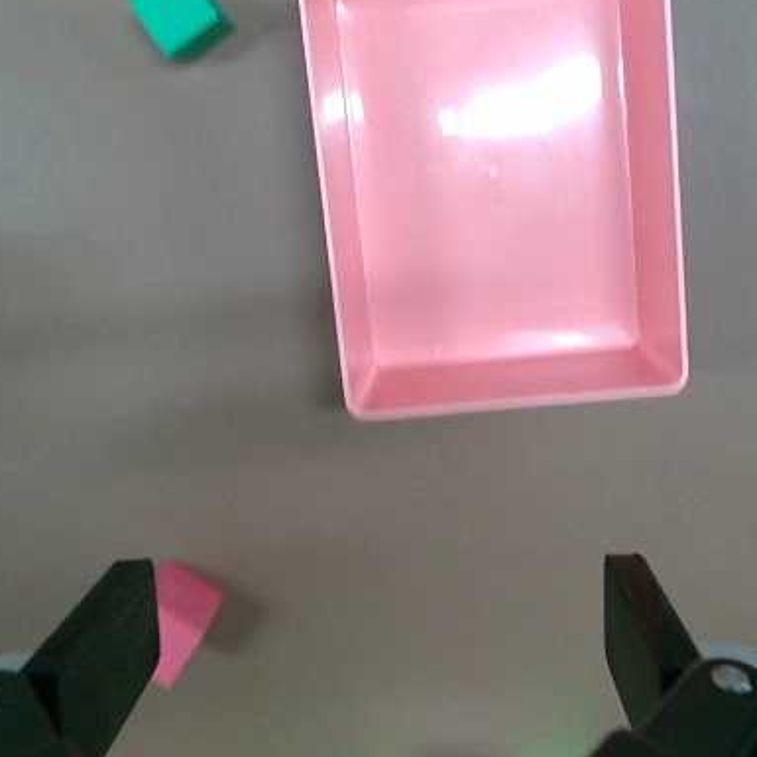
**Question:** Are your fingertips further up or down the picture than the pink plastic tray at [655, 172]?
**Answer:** In the picture, the fingertips appear further down.

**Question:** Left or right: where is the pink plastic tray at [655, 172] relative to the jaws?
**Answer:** Right, no doubt.

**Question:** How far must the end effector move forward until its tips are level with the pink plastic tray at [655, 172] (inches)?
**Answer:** 15.3 inches forward.

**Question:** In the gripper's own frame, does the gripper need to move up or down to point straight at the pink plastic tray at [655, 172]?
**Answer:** Shift up.

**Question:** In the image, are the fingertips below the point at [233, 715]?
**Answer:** No.

